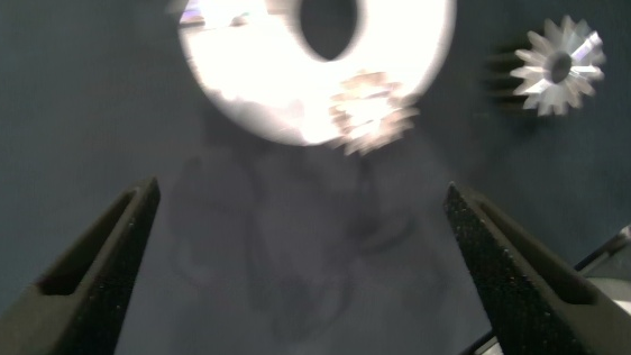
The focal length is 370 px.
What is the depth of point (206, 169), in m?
0.219
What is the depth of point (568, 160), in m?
0.242
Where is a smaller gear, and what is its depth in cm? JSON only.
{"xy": [565, 57], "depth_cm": 19.3}
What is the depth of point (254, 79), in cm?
20.3
